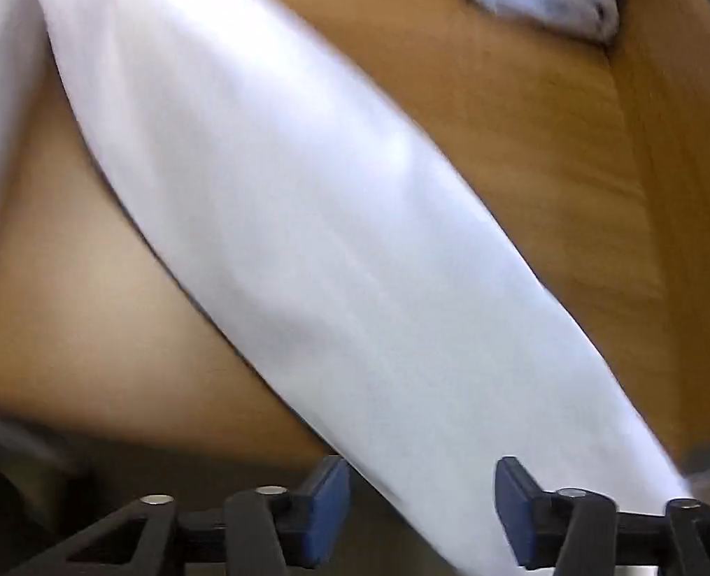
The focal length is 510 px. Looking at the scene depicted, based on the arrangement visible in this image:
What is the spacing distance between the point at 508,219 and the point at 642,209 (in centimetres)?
10.9

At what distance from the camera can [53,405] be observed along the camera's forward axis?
0.21 m

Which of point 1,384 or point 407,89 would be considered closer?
point 1,384

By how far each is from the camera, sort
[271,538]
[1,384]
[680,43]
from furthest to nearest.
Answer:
[680,43] → [1,384] → [271,538]

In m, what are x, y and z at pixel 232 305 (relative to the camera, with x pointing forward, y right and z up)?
(0.230, -0.055, -0.007)

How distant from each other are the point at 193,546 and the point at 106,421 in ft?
0.51

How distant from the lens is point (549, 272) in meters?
0.27

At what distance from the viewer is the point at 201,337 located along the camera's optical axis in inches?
9.29

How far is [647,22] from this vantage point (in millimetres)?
333

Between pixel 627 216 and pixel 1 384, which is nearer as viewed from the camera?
pixel 1 384

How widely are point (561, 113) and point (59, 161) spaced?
330 mm

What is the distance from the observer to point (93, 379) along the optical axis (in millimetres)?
221

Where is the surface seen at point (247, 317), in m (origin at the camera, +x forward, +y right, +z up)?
(0.228, -0.047, -0.012)

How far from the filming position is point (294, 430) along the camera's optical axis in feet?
0.73

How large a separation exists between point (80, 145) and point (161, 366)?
0.504ft

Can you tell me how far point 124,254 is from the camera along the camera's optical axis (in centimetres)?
25.0

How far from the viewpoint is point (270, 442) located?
0.22 m

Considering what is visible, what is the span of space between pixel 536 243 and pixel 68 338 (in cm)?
25.2

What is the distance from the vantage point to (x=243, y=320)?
0.750 ft

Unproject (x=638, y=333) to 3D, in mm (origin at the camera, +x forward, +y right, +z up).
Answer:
(264, 160, -23)

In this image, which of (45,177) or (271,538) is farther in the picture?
(45,177)

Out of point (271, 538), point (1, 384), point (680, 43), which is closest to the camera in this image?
point (271, 538)

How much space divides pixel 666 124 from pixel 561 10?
0.15 metres
